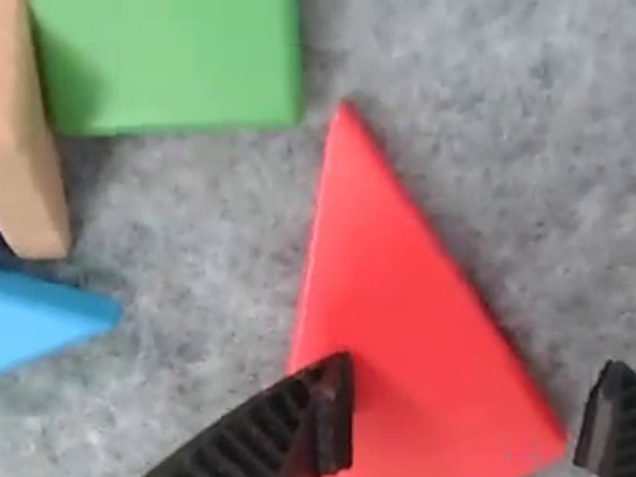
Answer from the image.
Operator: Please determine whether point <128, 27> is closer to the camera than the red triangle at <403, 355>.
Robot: Yes
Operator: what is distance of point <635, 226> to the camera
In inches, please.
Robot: 4.4 in.
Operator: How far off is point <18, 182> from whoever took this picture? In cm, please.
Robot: It's about 10.1 cm away.
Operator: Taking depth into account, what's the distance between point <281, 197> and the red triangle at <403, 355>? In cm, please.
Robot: Roughly 3.3 cm in a straight line.
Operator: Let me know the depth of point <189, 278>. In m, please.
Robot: Its depth is about 0.121 m.
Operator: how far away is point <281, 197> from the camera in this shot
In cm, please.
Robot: Looks like 11.6 cm.
